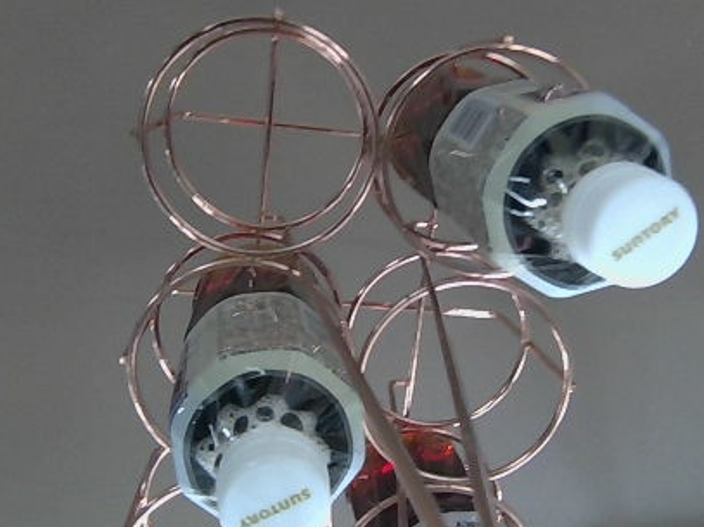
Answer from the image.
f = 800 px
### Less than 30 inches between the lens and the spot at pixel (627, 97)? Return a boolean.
true

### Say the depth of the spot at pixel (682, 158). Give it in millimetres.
Approximately 533 millimetres.

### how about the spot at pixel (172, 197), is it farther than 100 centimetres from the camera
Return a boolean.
false

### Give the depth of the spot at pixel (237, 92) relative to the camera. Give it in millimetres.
Depth: 540 millimetres.

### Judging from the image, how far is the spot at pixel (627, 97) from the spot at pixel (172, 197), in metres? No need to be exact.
That's roughly 0.31 metres.

